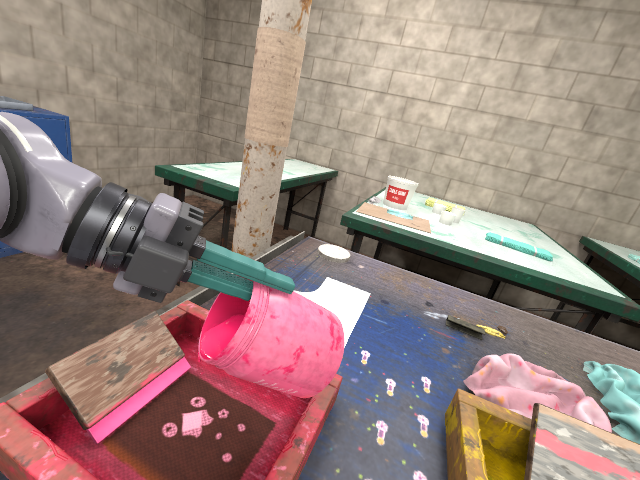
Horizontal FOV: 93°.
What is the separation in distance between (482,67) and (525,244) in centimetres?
167.5

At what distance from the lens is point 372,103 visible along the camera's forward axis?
2898 mm

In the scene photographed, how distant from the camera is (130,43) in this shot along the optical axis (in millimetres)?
2647

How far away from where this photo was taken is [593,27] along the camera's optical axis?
7.287 feet

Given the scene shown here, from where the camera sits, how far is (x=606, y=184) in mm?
2431

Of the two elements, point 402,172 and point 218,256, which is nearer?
point 218,256

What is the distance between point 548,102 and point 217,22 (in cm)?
329.2

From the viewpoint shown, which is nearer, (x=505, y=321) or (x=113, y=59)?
(x=505, y=321)

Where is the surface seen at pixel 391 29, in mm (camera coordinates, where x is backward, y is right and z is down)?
(-2681, 637, -1875)

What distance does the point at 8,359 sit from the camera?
129.7 centimetres

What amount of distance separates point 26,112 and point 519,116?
3508mm

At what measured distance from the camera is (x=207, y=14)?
10.678 ft

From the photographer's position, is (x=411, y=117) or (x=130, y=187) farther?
(x=130, y=187)

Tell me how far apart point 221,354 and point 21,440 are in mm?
196

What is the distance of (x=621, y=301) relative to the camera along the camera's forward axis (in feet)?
4.159

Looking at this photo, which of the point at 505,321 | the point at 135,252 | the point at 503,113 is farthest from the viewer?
the point at 503,113

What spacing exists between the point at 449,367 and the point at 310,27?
3.309 metres

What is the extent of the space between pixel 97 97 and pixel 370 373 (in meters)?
3.171

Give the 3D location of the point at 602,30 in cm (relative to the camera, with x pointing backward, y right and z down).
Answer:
(-220.9, 207.2, -153.7)

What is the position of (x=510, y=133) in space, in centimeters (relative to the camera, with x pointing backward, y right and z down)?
(-257.0, 162.6, -90.9)

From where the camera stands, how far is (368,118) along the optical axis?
9.668ft

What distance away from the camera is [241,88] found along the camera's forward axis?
131.45 inches

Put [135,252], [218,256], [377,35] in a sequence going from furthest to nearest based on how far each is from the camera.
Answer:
[377,35] → [218,256] → [135,252]
